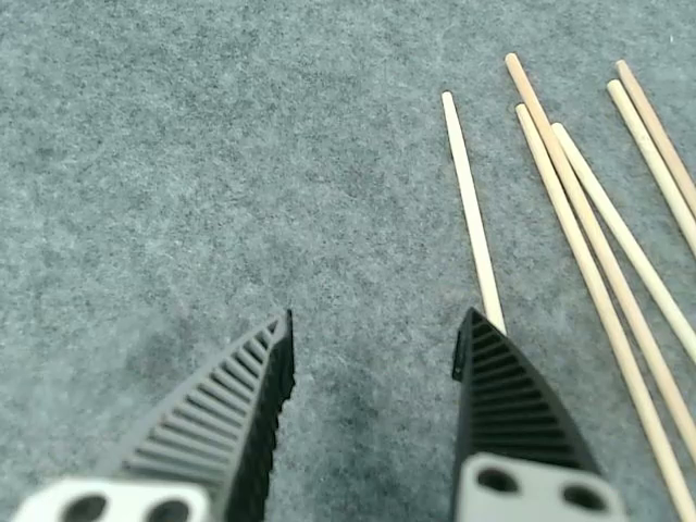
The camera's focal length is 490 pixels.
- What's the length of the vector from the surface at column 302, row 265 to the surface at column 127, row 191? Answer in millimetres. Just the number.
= 66
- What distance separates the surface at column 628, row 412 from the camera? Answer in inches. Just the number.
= 6.4
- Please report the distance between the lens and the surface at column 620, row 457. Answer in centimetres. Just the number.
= 15.5
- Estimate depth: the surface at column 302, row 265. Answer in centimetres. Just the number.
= 17.1
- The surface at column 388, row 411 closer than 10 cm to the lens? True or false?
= false
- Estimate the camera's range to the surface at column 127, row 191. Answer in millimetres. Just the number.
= 173
